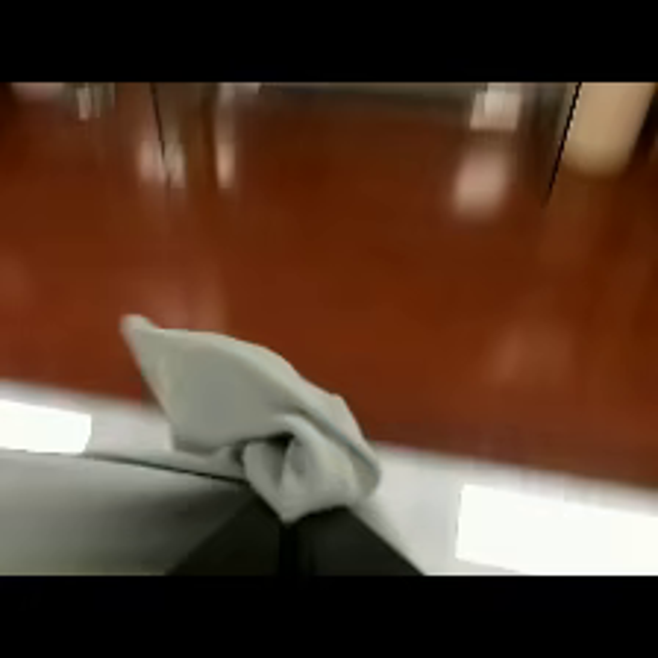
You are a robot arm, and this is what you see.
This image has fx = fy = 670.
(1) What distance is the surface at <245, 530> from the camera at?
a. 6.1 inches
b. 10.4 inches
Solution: a.
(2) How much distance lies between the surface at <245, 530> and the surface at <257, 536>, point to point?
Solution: 0.2 inches
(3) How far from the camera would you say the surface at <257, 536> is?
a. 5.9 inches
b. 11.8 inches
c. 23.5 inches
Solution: a.
